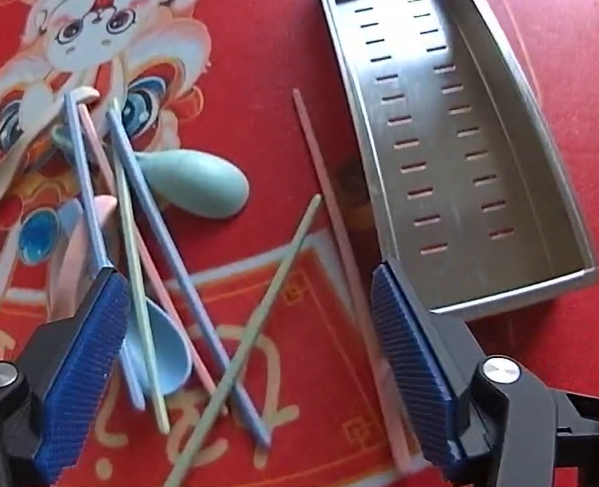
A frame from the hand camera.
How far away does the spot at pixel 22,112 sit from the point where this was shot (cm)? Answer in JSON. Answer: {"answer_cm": 33.8}
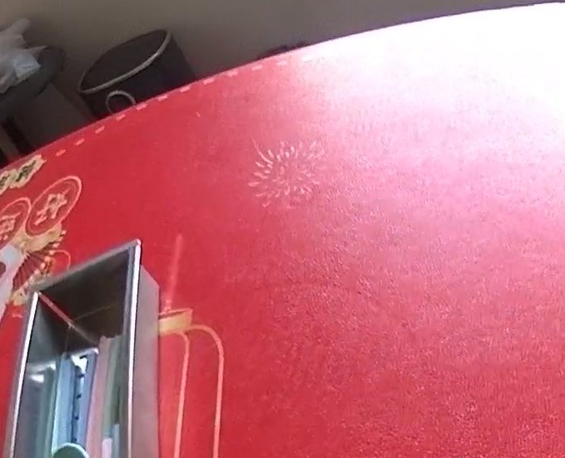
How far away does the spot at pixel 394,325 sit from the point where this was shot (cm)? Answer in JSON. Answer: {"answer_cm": 27.0}
